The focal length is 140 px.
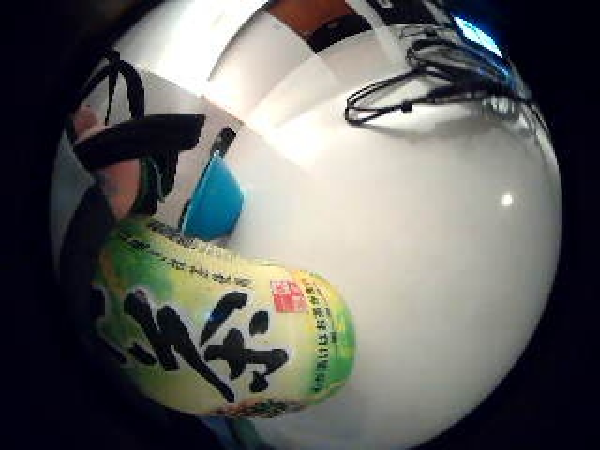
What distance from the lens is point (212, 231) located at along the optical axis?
0.691ft

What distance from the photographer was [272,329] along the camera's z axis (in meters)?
0.044

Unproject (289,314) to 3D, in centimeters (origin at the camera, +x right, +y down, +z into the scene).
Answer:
(-0.6, 4.1, 5.2)

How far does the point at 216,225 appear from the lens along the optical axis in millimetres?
209

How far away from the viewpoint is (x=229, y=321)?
0.037m

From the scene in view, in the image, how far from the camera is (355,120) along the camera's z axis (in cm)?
11.7

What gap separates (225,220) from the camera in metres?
0.220

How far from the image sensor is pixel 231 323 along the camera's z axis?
3.7 centimetres

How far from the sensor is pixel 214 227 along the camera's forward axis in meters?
0.208

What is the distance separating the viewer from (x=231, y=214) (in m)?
0.227
